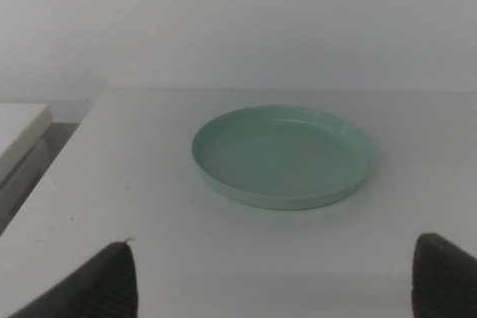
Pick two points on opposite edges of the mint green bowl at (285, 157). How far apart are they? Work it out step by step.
True size ~ 18.3 cm
Edges: (194, 157), (375, 157)
Apparent size = 375 - 194 = 181 px
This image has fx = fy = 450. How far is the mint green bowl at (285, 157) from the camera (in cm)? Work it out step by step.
Depth = focal length * true size / apparent size = 450 * 18.3 / 181 = 45.5 cm
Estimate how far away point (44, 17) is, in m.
0.581
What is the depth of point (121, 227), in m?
0.384
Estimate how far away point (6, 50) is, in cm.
60.3
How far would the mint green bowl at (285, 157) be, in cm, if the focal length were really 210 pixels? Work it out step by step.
Depth = focal length * true size / apparent size = 210 * 18.3 / 181 = 21.2 cm
